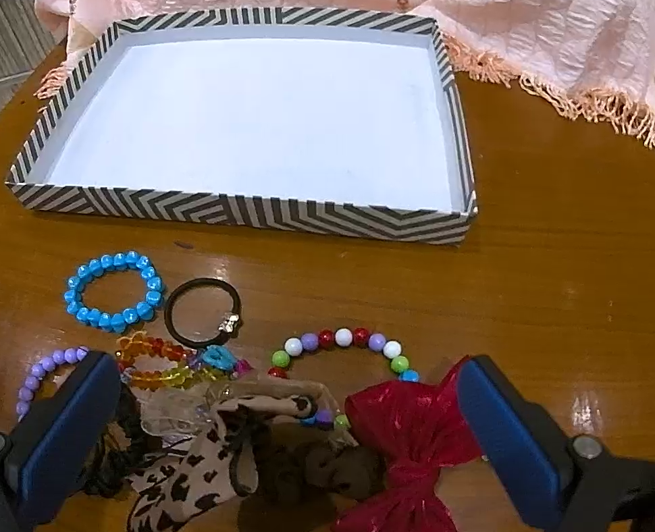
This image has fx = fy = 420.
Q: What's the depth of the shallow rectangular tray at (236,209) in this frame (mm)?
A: ~238 millimeters.
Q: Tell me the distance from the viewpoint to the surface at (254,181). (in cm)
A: ~27.6 centimeters.
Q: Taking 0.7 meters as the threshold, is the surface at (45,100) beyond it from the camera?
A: No.
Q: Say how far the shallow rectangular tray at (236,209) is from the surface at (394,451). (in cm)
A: ~15.9 centimeters.
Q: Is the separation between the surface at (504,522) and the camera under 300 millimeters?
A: Yes.
